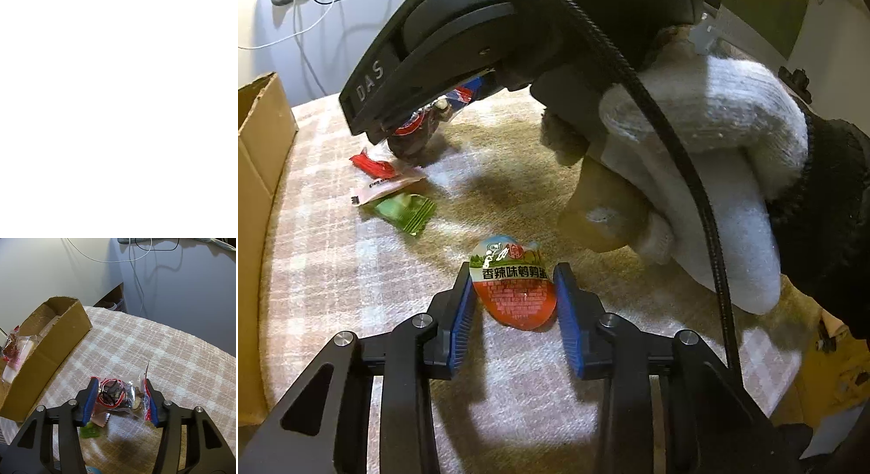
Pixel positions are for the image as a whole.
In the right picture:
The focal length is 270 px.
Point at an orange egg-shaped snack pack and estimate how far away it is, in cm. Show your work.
Pixel: (515, 286)
Edges: (478, 297), (545, 269)
Size in the image = sqrt((545 - 478)^2 + (297 - 269)^2) = 73 px
Physical size ≈ 3.1 cm
Distance = focal length * physical size / size in the image = 270 * 3.1 / 73 = 11.5 cm
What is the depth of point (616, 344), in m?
0.066
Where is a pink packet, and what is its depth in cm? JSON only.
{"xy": [386, 185], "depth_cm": 14.8}
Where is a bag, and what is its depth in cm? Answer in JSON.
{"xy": [417, 133], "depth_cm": 16.0}
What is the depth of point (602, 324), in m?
0.074
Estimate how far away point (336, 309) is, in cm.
10.4
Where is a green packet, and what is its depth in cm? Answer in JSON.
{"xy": [402, 210], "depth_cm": 14.3}
